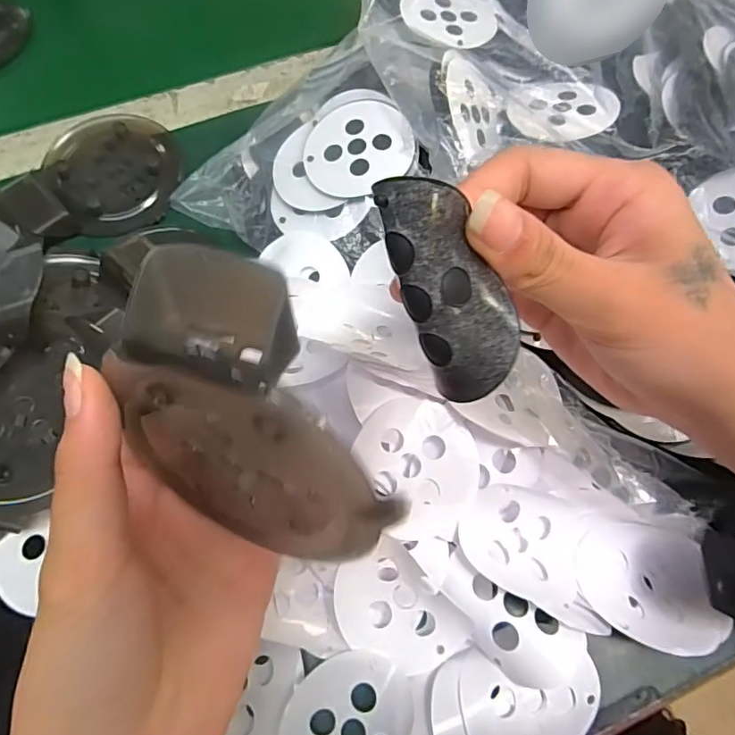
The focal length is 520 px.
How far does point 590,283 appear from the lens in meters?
0.146

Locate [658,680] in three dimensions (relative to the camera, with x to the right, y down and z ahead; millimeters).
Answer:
(128, 135, 249)

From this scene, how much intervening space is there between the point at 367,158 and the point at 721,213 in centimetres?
19.2

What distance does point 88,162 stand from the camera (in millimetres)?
324

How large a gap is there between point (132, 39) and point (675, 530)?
2.877ft

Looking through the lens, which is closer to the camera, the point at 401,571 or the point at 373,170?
the point at 401,571

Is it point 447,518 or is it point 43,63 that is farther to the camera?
point 43,63

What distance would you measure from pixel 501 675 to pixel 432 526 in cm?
6.4

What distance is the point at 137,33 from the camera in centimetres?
71.2

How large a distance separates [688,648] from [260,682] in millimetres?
181

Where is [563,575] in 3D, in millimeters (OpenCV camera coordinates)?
(89, 92, 251)

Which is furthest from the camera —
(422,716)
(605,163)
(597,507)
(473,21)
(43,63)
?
(43,63)

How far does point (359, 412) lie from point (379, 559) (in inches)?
2.57

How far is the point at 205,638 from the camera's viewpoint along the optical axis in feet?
0.563

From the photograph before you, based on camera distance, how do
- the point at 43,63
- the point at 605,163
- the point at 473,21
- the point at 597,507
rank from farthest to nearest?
the point at 43,63 → the point at 473,21 → the point at 597,507 → the point at 605,163

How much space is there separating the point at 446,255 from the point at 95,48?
2.728 ft

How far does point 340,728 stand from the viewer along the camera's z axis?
23.6 centimetres

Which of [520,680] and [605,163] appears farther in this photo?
[520,680]

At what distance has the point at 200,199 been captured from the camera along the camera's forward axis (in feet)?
1.023

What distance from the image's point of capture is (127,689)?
0.476ft

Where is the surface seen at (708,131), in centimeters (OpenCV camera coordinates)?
(17.7, -12.4, 26.1)

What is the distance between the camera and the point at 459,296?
0.138 meters

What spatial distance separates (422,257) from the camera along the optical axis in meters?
0.132
